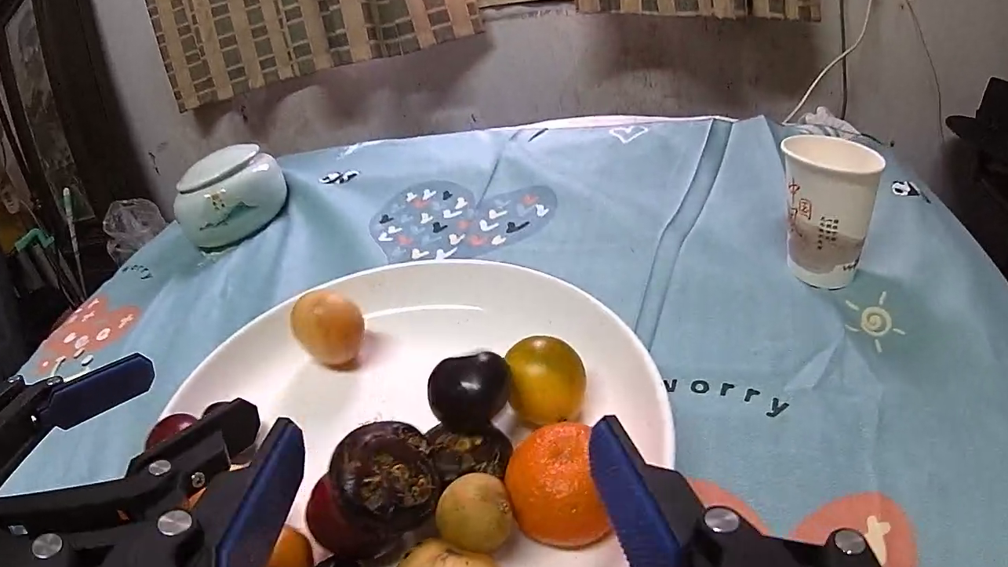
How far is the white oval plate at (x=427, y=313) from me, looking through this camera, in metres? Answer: Maybe 0.292m.
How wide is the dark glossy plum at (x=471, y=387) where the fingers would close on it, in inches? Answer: I'd say 1.3in.
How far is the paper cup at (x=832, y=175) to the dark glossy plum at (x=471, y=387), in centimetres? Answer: Just about 22.9cm.
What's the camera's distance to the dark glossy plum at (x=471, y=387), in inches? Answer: 7.3in from the camera.
